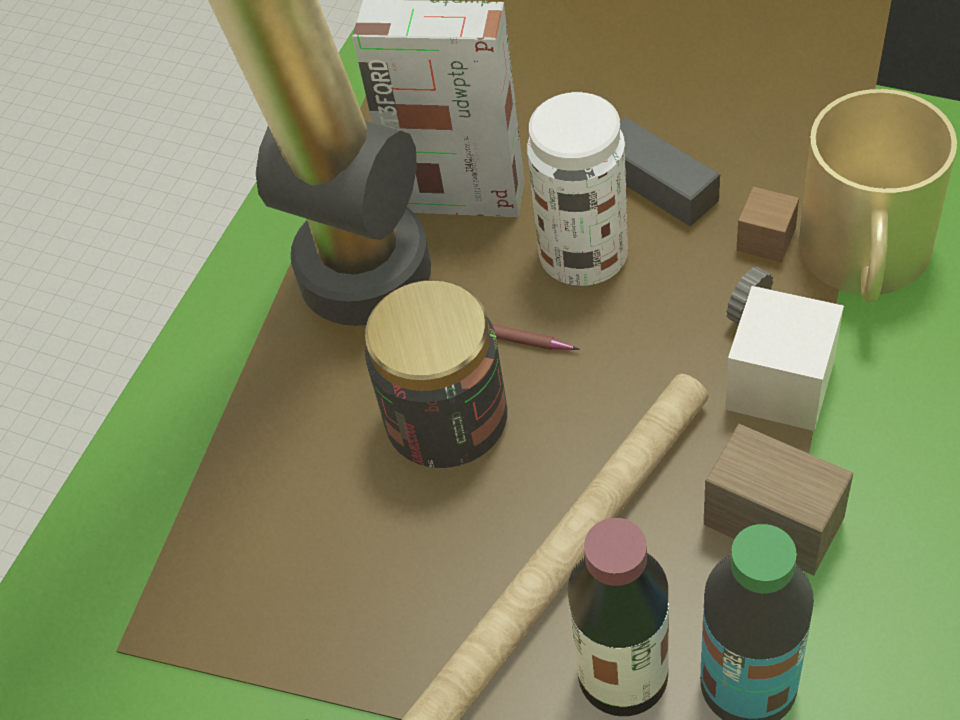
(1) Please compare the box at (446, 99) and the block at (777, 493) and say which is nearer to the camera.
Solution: The block
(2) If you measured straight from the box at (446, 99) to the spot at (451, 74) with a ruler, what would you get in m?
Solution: 0.023 meters
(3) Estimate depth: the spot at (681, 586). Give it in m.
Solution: 0.846 meters
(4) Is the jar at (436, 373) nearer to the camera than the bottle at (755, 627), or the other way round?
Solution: The bottle
